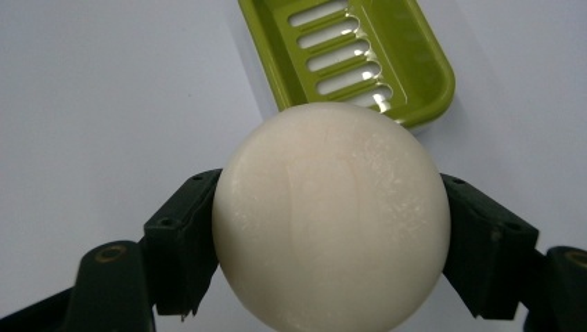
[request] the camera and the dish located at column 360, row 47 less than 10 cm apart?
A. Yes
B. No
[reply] B.
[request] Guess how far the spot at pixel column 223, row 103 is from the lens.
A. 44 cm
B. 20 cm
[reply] B.
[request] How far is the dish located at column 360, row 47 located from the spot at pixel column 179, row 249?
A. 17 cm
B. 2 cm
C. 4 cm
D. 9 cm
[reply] A.
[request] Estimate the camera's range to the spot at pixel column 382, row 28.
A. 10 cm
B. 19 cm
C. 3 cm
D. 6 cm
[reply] B.
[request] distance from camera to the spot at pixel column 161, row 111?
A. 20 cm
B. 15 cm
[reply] A.
